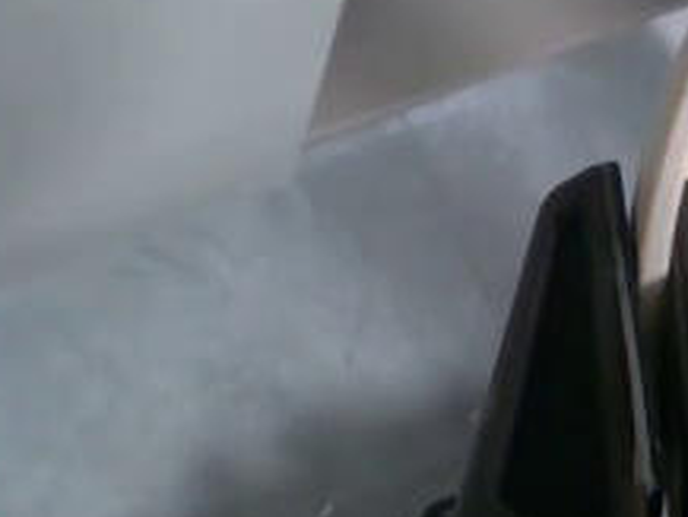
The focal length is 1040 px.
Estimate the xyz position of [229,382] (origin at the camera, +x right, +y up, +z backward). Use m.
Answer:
(-0.078, -0.088, -0.772)

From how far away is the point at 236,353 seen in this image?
2.551ft

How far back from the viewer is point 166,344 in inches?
30.36

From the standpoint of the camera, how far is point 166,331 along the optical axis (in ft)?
2.537

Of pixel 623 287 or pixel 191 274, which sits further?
pixel 191 274

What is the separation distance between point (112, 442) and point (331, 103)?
278mm

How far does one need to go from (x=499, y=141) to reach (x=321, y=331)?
0.215m

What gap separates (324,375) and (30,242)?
10.15 inches

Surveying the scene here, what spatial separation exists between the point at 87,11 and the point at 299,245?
1.429 ft

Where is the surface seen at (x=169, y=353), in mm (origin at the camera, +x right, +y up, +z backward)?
(-119, -67, -771)

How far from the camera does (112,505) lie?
2.439 feet

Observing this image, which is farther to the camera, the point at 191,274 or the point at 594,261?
the point at 191,274

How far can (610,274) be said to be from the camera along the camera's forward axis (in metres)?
0.093

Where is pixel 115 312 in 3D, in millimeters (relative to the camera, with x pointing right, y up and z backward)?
(-154, -38, -770)

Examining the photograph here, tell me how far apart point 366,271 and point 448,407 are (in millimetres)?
122

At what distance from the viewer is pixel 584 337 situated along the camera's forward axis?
0.087 meters

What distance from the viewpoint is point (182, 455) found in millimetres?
757

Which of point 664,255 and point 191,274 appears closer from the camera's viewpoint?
point 664,255

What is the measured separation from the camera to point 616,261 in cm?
9.5

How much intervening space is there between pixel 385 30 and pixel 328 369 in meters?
0.252

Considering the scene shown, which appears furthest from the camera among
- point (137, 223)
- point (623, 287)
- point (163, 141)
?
point (137, 223)

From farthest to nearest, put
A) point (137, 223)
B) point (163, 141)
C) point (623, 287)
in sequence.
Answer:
point (137, 223), point (163, 141), point (623, 287)

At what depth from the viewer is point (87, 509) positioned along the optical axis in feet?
2.430
